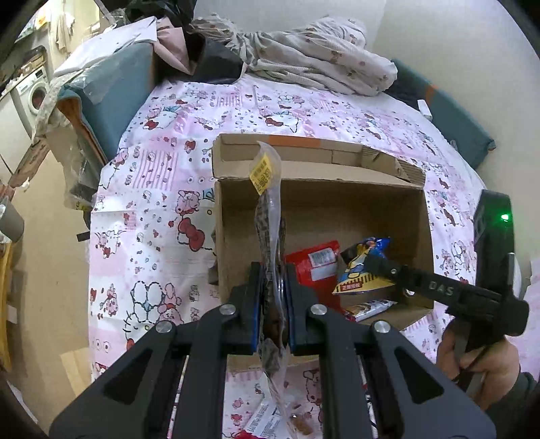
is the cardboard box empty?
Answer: No, there are packets inside it.
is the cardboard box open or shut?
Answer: open
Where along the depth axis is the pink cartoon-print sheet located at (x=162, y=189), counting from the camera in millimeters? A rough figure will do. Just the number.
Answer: 351
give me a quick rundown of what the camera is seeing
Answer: A cardboard box with a few colourful packets in it sits on a white sheet with a pink and red cartoon print. A person in a black top leans in from the bottom right, with a hand by a dark gripper-like device. There's bunched-up fabric behind the box and a front-loading washing machine at the far left.
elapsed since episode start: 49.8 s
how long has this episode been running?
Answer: 49.8 s
